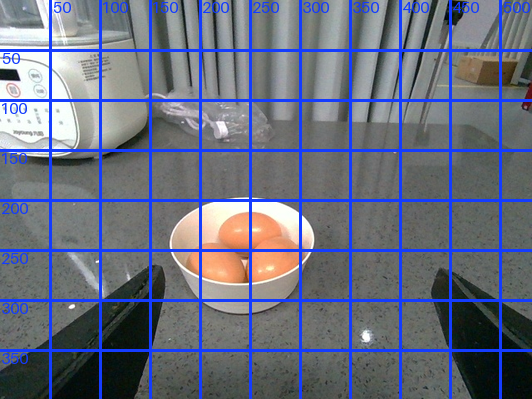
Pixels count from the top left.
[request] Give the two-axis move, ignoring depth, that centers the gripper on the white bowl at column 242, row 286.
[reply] You'd go 1.0 inches left and 3.7 inches down.
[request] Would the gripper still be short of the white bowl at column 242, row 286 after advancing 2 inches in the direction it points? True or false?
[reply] true
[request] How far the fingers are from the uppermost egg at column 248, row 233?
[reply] About 7.6 inches.
